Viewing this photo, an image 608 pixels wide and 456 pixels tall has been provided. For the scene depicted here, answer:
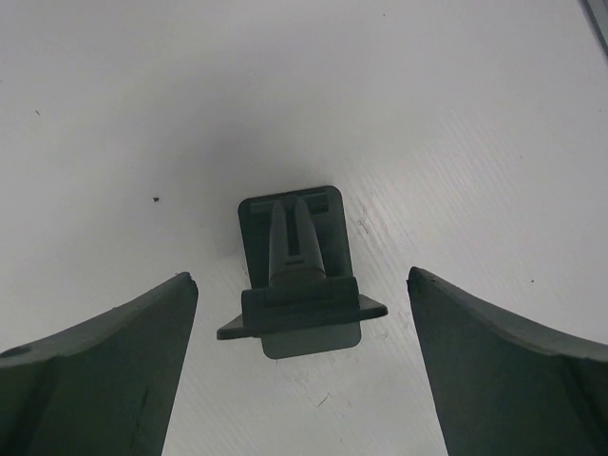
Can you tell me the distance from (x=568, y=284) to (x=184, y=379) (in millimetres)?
289

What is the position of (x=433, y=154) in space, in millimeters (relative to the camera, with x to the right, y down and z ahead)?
(88, -54, 254)

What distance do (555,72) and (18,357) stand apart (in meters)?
0.32

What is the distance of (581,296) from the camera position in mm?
270

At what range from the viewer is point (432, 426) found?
0.28 m

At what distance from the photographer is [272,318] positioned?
5.75 inches

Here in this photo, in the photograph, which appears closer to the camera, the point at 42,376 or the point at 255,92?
the point at 42,376

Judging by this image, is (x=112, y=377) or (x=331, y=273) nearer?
(x=112, y=377)

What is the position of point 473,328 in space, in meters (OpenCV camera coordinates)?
(0.041, 0.023, 0.091)

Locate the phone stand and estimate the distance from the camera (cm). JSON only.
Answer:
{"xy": [294, 228], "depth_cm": 20.4}

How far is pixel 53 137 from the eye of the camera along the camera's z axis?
9.62 inches

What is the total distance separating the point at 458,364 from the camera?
3.95 inches

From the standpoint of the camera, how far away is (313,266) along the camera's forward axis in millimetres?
166

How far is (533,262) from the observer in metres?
0.27

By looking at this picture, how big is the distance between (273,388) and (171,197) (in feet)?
0.51

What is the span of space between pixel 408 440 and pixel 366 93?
25.7 centimetres

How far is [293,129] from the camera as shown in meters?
0.25
